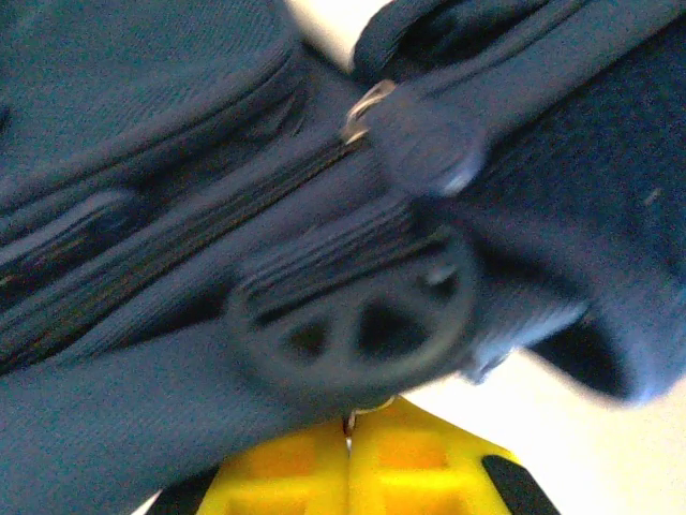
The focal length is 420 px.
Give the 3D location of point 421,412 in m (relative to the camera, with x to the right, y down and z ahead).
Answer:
(0.015, 0.030, 0.079)

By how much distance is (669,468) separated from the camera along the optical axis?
8.61 inches

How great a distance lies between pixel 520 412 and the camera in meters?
0.226

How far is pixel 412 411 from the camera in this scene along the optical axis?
8.0 cm

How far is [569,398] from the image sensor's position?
8.99 inches

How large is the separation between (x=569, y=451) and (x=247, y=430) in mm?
223

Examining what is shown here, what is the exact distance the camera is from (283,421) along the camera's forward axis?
6.2cm

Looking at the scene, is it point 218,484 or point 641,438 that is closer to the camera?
point 218,484

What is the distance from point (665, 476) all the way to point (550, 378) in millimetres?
72

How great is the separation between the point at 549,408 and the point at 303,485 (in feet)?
0.694

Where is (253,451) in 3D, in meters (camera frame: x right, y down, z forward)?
(-0.014, 0.031, 0.066)

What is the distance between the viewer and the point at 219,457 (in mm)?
61

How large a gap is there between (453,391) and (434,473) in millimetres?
181

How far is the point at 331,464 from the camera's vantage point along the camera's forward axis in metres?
0.063

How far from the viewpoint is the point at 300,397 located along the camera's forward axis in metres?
0.060

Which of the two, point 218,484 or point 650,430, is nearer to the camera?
point 218,484

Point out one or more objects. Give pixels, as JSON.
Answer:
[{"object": "zipper", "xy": [162, 259]}]
